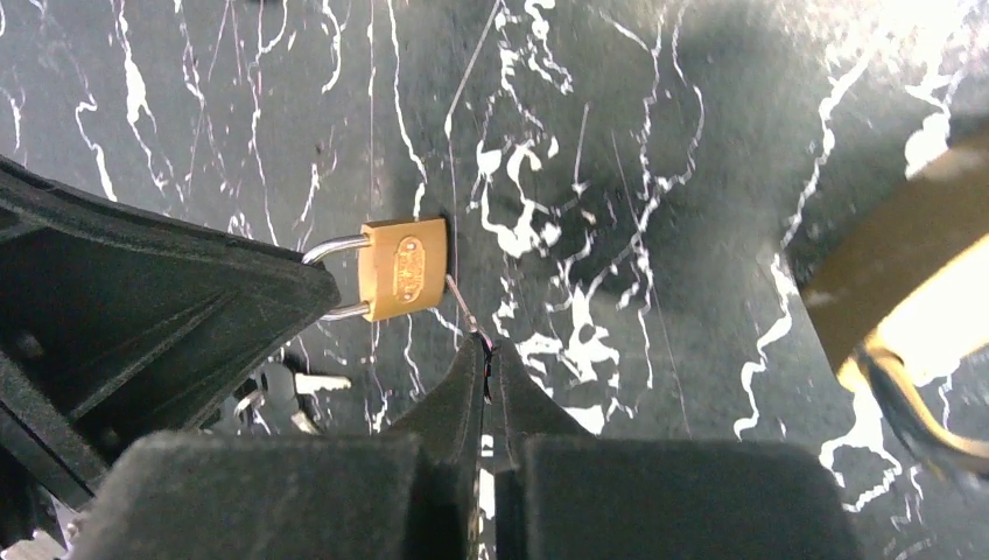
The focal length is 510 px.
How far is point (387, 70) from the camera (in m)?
0.182
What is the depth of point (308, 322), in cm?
16.3
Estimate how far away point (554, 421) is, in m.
0.085
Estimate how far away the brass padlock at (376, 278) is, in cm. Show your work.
Actual size ≈ 3.6 cm
Edge pixels: (373, 223), (379, 318)
Apparent size = √((379 - 373)² + (318 - 223)²) = 95 px
Depth = focal length × actual size / apparent size = 510 × 3.6 / 95 = 19.3 cm
